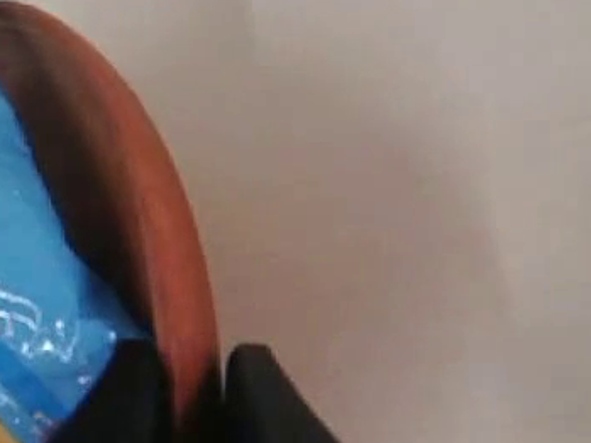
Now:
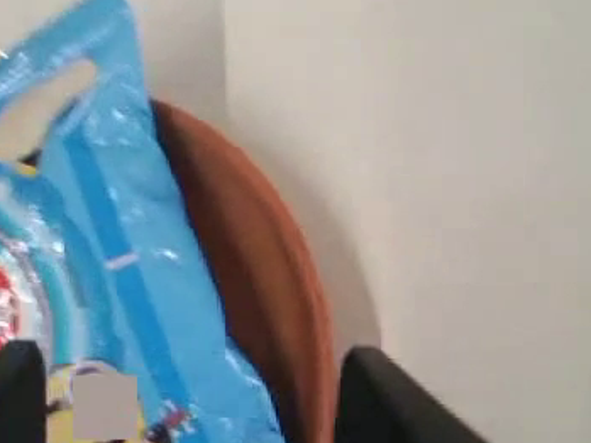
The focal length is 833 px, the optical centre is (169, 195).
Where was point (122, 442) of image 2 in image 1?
out of view
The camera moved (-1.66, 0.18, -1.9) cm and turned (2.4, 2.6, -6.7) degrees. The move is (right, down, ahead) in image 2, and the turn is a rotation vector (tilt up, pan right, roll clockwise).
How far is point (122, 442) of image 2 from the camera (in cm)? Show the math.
Match in image 1: out of view, so can't triangulate
Depth by eye ≈ 18.7 cm
